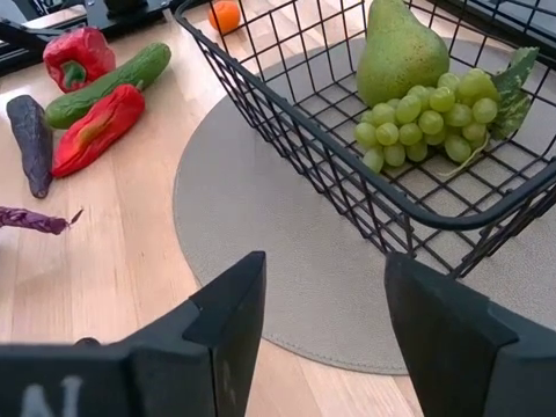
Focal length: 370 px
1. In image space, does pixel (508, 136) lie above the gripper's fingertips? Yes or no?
Yes.
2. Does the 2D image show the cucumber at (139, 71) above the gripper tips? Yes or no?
Yes.
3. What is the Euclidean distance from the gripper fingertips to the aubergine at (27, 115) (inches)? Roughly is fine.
17
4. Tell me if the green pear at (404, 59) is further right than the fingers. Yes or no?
Yes.
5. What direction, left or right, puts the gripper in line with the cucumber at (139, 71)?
left
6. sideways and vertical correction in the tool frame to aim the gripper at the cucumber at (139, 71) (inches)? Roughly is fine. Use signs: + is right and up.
-8, 2
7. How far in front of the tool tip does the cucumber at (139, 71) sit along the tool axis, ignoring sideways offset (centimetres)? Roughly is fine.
36
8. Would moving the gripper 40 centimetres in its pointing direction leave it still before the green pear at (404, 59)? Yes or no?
No.
